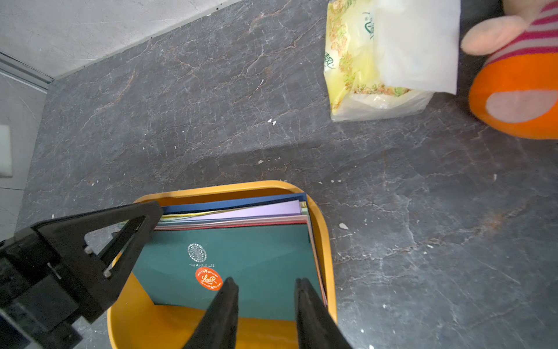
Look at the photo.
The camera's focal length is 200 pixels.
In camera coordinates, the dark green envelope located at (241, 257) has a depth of 6.6 in.
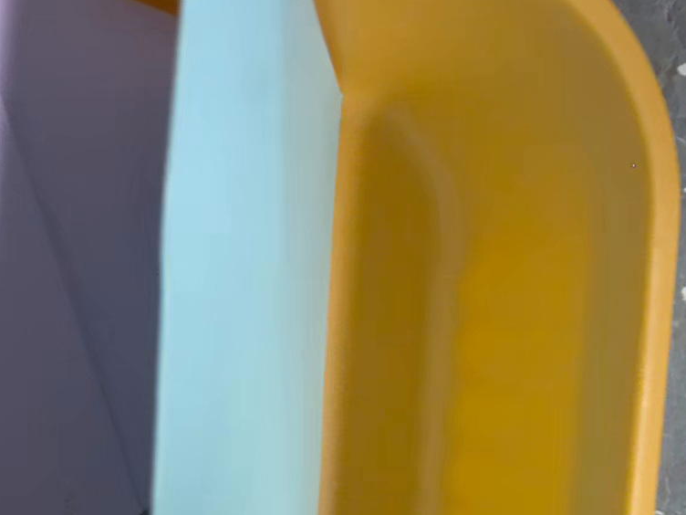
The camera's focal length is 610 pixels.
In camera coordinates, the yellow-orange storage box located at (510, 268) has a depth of 6.1 in.
